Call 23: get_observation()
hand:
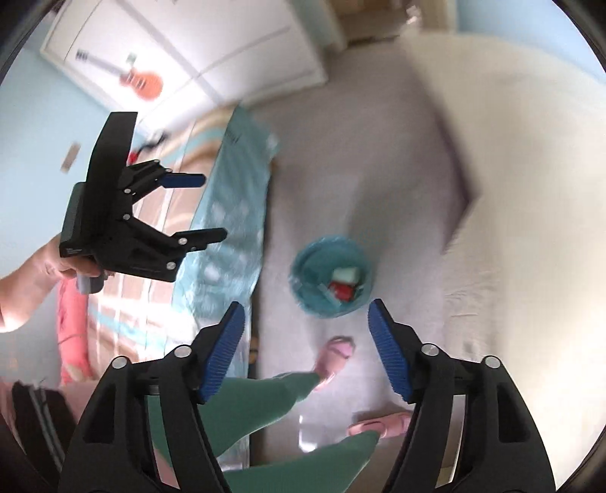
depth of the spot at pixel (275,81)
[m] 1.330 m
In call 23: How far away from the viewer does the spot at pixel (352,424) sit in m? 0.697 m
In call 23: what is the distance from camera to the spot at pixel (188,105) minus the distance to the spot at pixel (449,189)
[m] 0.615 m
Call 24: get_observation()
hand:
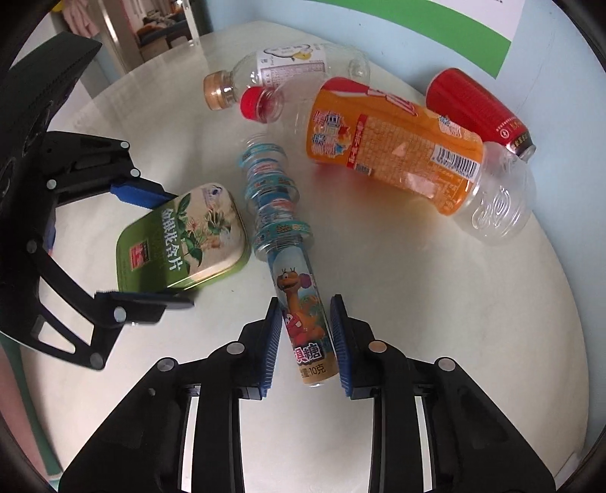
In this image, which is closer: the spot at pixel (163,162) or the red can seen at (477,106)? the red can seen at (477,106)
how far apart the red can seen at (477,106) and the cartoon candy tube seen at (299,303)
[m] 0.220 m
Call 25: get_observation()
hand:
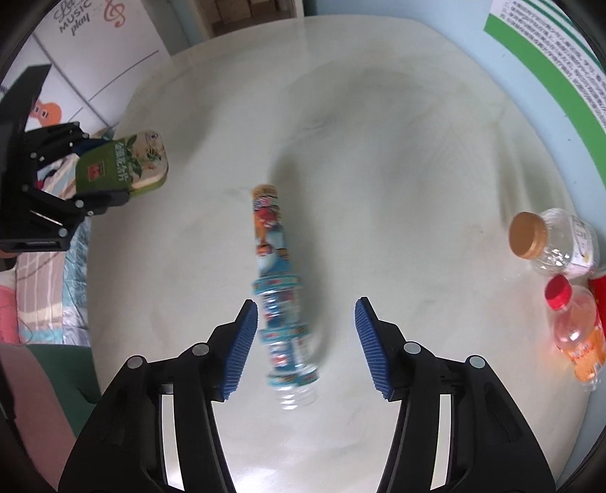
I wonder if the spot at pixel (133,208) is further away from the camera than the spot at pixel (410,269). yes
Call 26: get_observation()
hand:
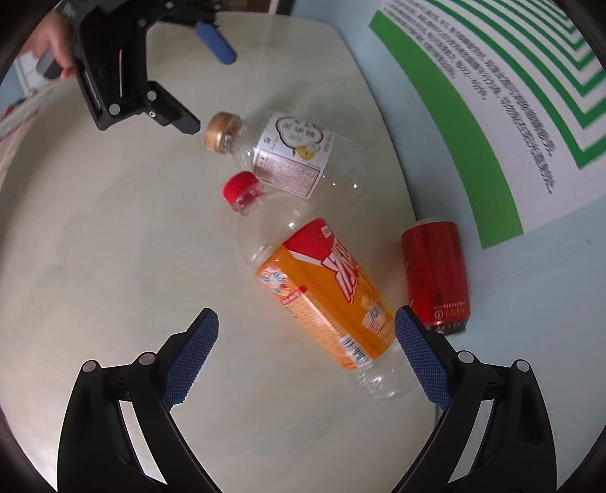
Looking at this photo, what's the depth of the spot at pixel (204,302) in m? 0.169 m
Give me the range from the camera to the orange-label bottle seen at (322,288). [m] 0.157 m
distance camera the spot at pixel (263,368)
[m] 0.172 m
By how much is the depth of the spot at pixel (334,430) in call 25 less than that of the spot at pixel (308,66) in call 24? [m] 0.029 m
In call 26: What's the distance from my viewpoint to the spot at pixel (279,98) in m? 0.222 m
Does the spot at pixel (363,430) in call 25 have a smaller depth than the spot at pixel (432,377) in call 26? no
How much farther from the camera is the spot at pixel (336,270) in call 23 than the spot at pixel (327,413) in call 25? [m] 0.680 m
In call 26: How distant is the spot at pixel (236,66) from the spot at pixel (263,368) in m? 0.335 m
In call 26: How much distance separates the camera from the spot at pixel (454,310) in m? 0.179 m
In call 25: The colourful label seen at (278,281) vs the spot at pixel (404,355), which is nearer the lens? the spot at pixel (404,355)
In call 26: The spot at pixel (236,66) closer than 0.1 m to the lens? no
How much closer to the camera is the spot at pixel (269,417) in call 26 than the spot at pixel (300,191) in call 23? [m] 0.907 m
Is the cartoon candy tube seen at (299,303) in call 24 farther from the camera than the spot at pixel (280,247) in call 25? no
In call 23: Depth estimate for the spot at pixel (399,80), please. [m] 1.076 m
